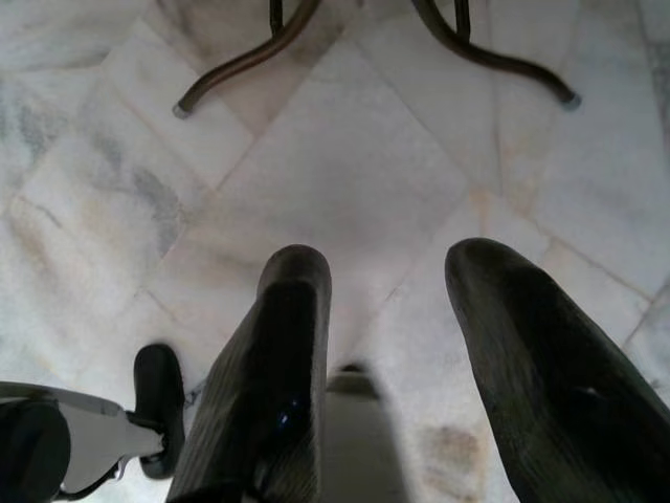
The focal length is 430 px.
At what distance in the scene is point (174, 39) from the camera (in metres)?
0.710

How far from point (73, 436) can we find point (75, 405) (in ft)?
0.084

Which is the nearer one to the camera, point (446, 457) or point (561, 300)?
point (561, 300)

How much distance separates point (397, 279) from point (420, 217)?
0.329 ft

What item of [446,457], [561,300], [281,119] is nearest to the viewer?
[561,300]

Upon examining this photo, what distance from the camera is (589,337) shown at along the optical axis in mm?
64

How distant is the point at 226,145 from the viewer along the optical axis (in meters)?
0.674

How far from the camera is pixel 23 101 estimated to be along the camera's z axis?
70.2cm

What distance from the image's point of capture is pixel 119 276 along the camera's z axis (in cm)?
65.2

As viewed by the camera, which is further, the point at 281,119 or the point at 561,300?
the point at 281,119

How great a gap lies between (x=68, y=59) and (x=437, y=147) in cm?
62.8

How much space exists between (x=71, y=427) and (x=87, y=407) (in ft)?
0.109

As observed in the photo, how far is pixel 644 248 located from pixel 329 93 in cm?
53.1

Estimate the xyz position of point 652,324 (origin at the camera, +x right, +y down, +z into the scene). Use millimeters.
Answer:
(463, 112, 620)

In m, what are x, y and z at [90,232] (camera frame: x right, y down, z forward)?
(-0.383, -0.024, 0.664)

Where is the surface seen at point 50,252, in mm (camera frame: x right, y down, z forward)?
(-444, 7, 662)

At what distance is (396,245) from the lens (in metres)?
0.641

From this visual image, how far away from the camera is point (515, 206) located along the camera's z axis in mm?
644

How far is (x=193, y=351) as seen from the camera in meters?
0.633

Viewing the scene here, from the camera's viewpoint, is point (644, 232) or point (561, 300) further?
point (644, 232)

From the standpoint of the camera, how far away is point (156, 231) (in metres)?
0.660

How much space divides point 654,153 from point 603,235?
0.153 meters

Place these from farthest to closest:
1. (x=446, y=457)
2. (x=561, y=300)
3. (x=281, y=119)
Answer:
(x=281, y=119), (x=446, y=457), (x=561, y=300)
